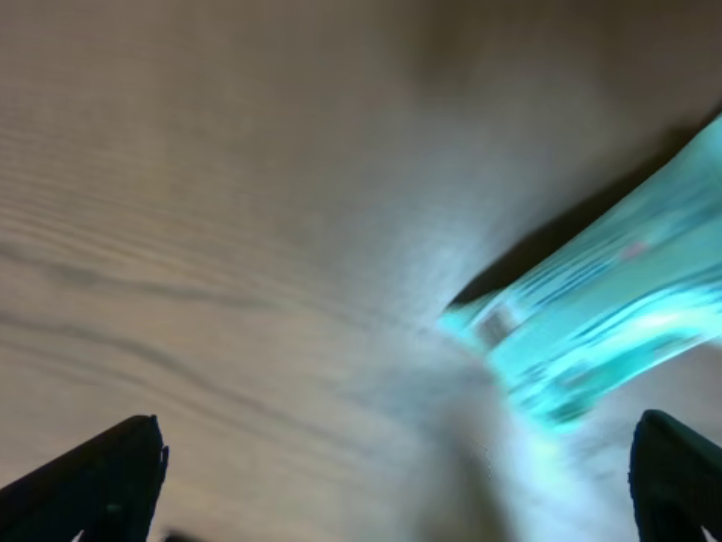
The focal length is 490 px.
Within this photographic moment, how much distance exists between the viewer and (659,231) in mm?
158

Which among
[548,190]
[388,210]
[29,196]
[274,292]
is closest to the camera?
[548,190]

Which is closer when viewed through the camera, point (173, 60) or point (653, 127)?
point (653, 127)

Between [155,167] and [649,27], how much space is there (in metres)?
0.215

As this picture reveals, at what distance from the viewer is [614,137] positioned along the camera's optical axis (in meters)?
0.173

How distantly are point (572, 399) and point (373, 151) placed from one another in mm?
122

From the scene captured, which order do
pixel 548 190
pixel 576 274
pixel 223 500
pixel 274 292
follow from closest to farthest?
pixel 576 274, pixel 548 190, pixel 274 292, pixel 223 500

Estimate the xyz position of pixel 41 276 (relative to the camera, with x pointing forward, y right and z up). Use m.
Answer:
(0.294, -0.192, -0.003)

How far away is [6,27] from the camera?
24.1cm

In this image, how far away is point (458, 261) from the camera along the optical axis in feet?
0.682

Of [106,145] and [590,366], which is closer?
[590,366]

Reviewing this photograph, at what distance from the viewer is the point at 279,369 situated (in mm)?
260

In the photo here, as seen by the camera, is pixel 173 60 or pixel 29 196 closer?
pixel 173 60

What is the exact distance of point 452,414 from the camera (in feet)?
0.771

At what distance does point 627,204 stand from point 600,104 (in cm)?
3.6

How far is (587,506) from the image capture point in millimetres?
229

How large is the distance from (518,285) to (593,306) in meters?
0.027

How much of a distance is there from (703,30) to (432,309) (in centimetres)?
13.9

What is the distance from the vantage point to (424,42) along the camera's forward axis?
18.3 cm

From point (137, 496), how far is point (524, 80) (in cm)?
17.3

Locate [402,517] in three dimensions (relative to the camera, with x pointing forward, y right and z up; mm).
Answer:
(268, 23, -136)

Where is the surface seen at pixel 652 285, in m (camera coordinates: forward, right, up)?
(0.154, 0.093, -0.005)

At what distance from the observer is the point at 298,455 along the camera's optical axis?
0.277 meters
